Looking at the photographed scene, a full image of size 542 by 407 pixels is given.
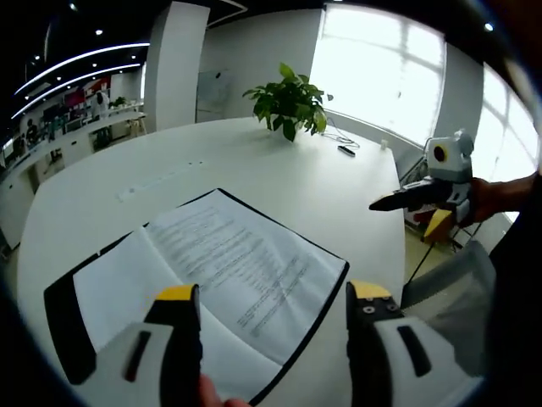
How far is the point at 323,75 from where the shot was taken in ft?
6.041

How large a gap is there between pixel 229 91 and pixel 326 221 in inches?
122.14

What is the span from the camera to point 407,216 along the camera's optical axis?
1.773 meters

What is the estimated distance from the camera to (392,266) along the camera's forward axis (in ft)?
0.882

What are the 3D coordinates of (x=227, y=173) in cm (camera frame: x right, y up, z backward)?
(-12.2, 8.1, -46.7)

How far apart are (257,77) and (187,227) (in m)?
2.793

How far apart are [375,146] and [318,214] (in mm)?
1353

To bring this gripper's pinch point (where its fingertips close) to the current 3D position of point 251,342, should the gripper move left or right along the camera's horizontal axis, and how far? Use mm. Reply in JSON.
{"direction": "left", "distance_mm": 27}

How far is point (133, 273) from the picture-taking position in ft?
0.600

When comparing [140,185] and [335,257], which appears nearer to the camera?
[335,257]

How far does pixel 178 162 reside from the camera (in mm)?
494

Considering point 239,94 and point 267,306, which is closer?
point 267,306

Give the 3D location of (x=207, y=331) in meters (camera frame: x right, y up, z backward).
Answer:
(-0.072, -0.142, -0.152)

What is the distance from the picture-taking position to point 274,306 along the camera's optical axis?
191 millimetres

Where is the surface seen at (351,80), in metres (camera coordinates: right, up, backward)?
(0.990, 1.549, -1.706)

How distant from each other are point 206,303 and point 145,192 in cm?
31.6

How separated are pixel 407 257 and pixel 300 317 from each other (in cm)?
185.2

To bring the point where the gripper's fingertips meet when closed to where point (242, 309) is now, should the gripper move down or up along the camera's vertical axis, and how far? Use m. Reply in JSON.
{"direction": "down", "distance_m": 0.067}

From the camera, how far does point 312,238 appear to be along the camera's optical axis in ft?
1.022

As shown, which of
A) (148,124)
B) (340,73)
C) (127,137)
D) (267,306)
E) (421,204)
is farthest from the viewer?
(127,137)

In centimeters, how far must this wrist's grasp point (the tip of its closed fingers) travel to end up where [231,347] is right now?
10.9

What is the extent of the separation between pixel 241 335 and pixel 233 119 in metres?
1.300

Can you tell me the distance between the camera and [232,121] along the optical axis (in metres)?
1.117

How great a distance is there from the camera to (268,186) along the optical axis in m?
0.437

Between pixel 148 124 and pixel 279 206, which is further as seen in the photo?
pixel 148 124

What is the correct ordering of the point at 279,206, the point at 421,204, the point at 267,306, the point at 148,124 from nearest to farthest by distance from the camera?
1. the point at 267,306
2. the point at 421,204
3. the point at 279,206
4. the point at 148,124

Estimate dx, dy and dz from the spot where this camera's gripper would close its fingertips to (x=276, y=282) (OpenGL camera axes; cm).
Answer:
(0.1, -4.6, -10.4)
